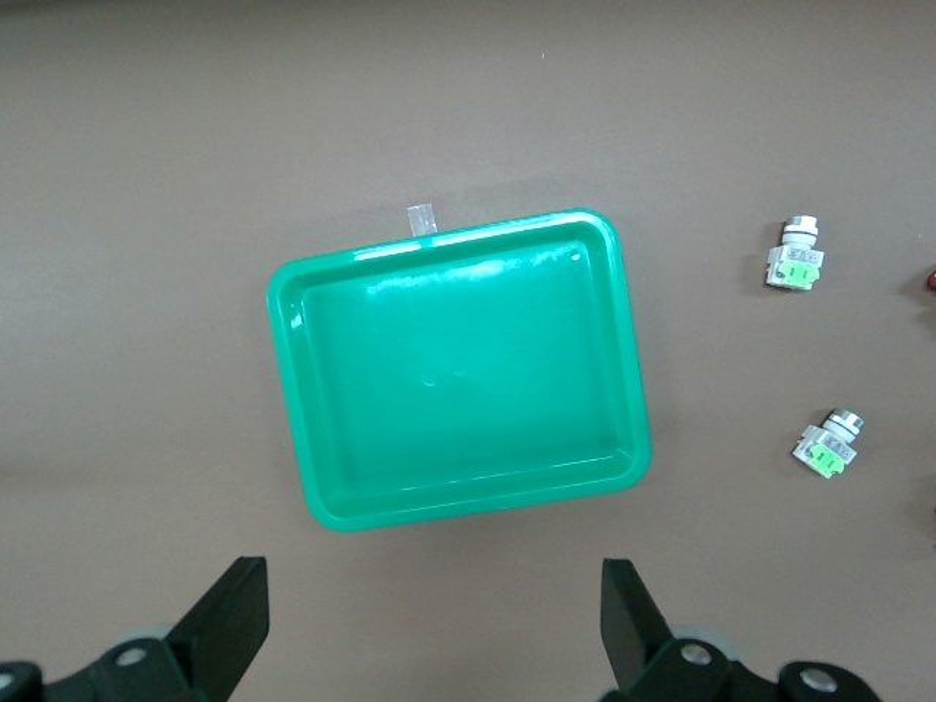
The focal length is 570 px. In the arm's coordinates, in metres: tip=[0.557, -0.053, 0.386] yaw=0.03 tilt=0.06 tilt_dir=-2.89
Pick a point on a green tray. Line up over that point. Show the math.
Green tray: at (459, 372)
Spot straight below the gripper: (486, 379)
Offset right in the picture: about -0.026 m
Offset up in the picture: about 0.008 m
Picture right, in the arm's axes = (cos(yaw), sin(yaw)) = (cos(0.03), sin(0.03)) = (1.000, 0.030)
Picture up, in the arm's axes = (-sin(yaw), cos(yaw)) = (-0.030, 1.000)
Move = offset right * picture right + offset up * picture up = -0.026 * (1.000, 0.030) + 0.008 * (-0.030, 1.000) = (-0.026, 0.007) m
New position = tip + move = (0.557, -0.053) + (-0.026, 0.007) = (0.531, -0.046) m
Length of the move = sqrt((-0.026)^2 + 0.007^2) = 0.027 m
Already lined up (within 0.02 m)? 0.027 >= 0.02, so no
